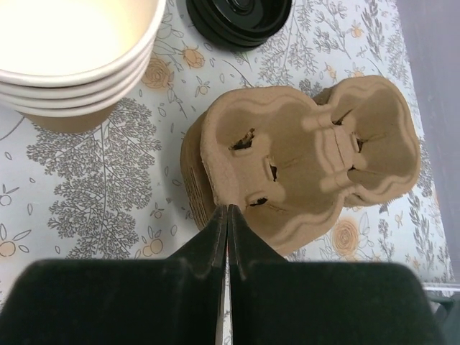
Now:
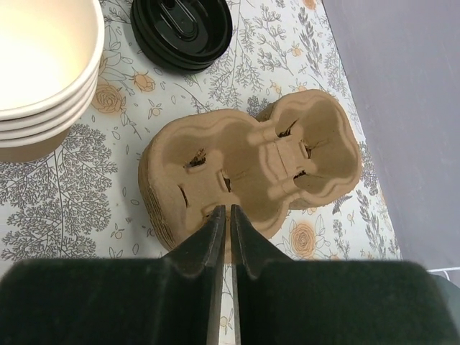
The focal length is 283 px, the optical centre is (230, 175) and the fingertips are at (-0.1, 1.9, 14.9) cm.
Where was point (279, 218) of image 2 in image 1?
[334, 212]
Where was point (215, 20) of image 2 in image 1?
out of view
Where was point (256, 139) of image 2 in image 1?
[311, 124]
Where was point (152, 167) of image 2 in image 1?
[206, 139]
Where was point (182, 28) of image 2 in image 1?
[238, 1]
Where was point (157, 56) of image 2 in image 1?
[210, 30]
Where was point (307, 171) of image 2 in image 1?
[357, 166]
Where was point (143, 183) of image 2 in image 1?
[185, 164]
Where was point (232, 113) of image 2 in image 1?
[290, 92]
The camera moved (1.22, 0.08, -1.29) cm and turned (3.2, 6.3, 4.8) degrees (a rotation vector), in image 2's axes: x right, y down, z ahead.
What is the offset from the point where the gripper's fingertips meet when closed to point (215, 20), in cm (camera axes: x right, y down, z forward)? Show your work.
Match in image 1: out of view, so can't triangulate
Depth by eye ~ 27.4 cm
Right of the camera ~ -1.4 cm
Down from the camera ~ -15.2 cm
From the fingertips = (right, down, depth) - fingertips = (-1.4, -15.2, 27.4) - (-0.1, 1.9, 14.9) = (-1.3, -17.1, 12.5) cm
Is that point where the fingertips would close? no
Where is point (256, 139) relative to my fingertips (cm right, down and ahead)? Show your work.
Match in image 1: (311, 124)
Lens distortion: small
Corrected for the turn = (311, 124) rotated by (-3.2, -6.3, -4.8) degrees = (274, 136)
Disparity in x = 274 - 256 = 18 px
Pixels from centre = 274 - 230 = 44 px
Depth = (focal length * move right - pixels from centre * move ahead) / disparity = (283 * 1.22 - 44 * (-1.29)) / 18 = (345.26 - (-56.76)) / 18 = 402.02 / 18 = 22.3 cm
Right of the camera = (x - centre x) * depth / focal length = (256 - 230) * 22.3 / 283 = 2.0 cm
Down from the camera = (y - centre y) * depth / focal length = (139 - 175) * 22.3 / 283 = -2.8 cm
From the fingertips = (right, down, depth) - fingertips = (2.0, -2.8, 22.3) - (-0.1, 1.9, 14.9) = (2.1, -4.7, 7.4) cm
Is that point where the fingertips would close? no
